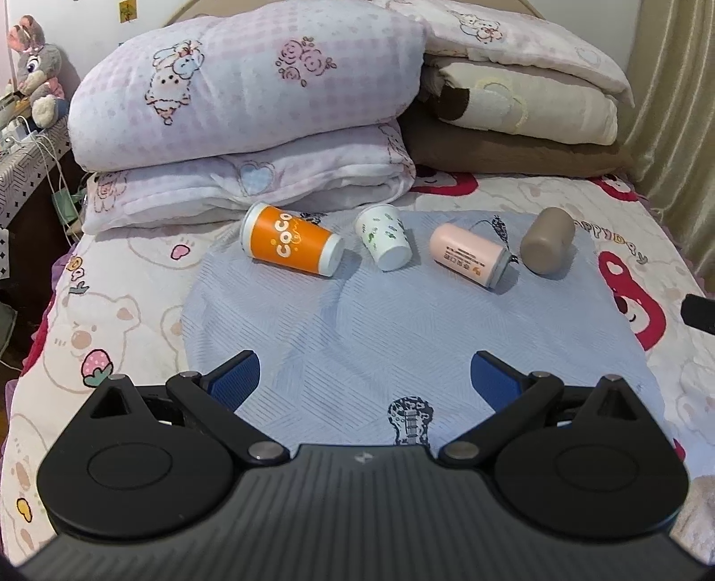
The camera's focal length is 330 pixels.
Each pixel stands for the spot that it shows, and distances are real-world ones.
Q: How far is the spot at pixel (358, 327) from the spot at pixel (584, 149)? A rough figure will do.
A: 72 cm
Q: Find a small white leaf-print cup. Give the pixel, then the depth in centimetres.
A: (384, 241), 46 cm
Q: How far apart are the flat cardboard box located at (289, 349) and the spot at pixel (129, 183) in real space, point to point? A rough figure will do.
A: no flat cardboard box in view
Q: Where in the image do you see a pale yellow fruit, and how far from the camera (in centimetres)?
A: can't see any pale yellow fruit
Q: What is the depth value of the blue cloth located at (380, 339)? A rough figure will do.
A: 41 cm
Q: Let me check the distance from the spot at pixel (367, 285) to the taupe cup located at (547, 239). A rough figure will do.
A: 28 cm
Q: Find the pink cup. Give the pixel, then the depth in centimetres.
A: (469, 254), 44 cm
